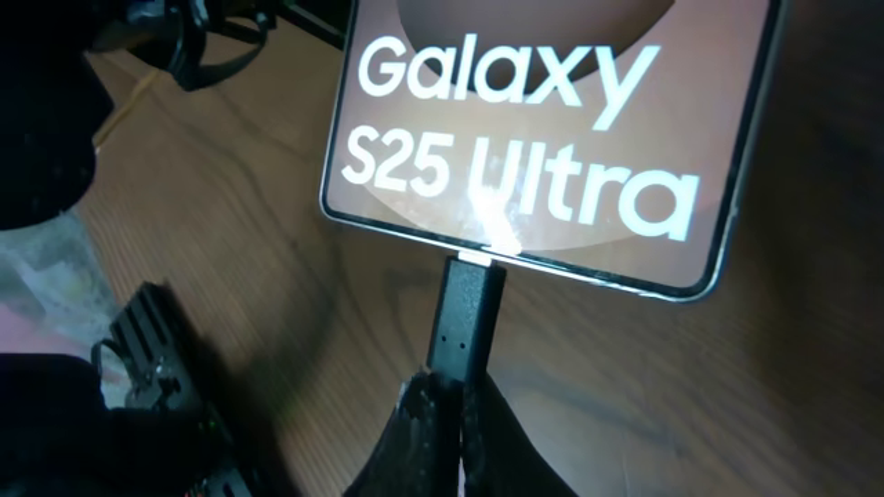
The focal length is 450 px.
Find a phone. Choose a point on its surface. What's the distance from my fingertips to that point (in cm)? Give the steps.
Where the fingertips would meet: at (436, 410), depth ≈ 9.5 cm
Phone: at (544, 124), depth ≈ 7.9 cm
Ahead = object depth − fingertip depth = 7.9 − 9.5 = -1.6 cm
Right of the fingertips ≈ 1.9 cm
Down from the fingertips ≈ -5.6 cm
Straight-line distance = √(ahead² + right² + down²) = √((-1.6)² + 1.9² + (-5.6)²) = 6.1 cm
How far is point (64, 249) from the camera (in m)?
0.720
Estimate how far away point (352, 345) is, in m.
0.333
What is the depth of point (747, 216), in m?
0.249
